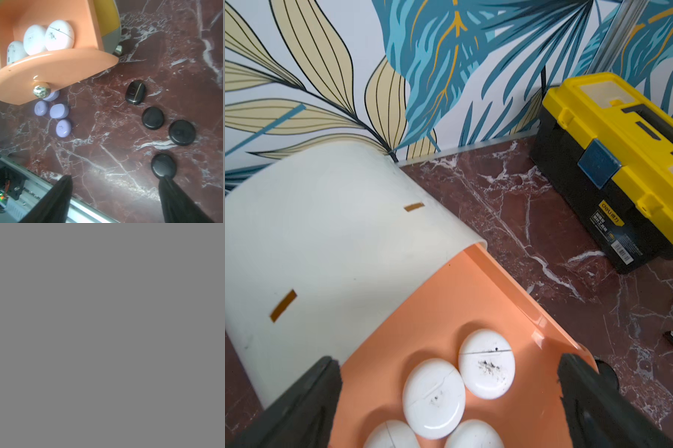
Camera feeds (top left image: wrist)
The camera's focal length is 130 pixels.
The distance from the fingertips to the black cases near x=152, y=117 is 7.9 in.
